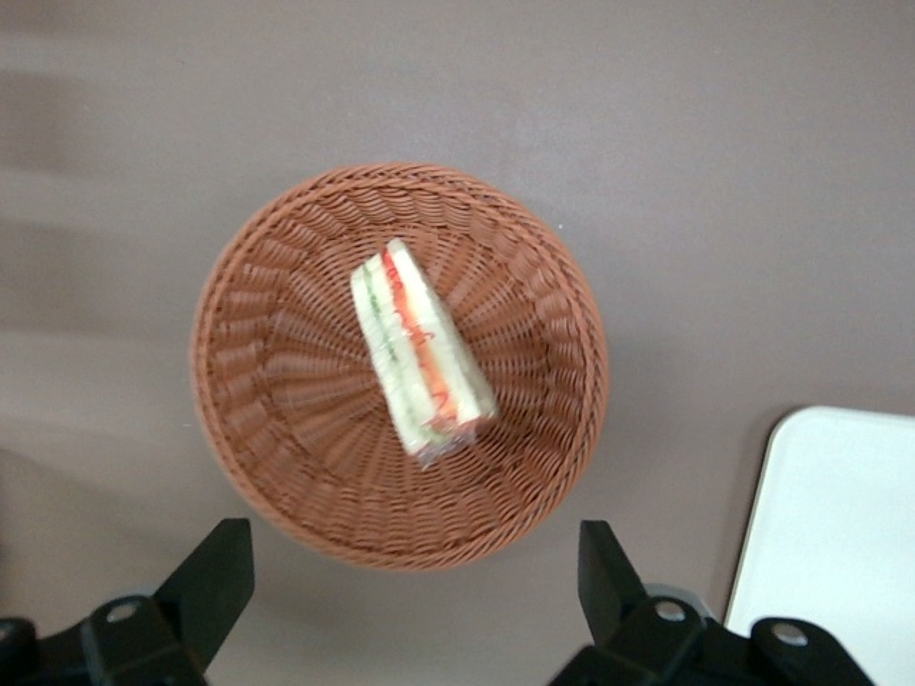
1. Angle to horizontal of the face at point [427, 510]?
around 57 deg
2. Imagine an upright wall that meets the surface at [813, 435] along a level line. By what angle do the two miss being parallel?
around 88 deg
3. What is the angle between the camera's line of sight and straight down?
around 11 deg
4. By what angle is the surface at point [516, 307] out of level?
around 13 deg
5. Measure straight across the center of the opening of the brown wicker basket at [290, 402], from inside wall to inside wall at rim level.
around 27.3 centimetres
